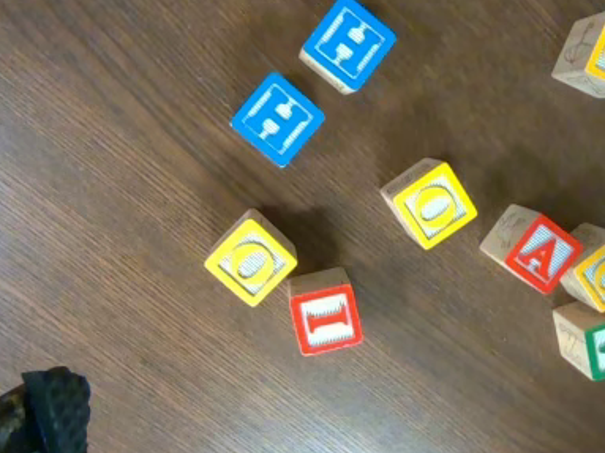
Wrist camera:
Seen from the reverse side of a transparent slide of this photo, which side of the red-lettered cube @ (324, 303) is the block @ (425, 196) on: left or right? left
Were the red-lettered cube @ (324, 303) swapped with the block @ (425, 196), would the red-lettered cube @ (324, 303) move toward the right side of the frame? yes
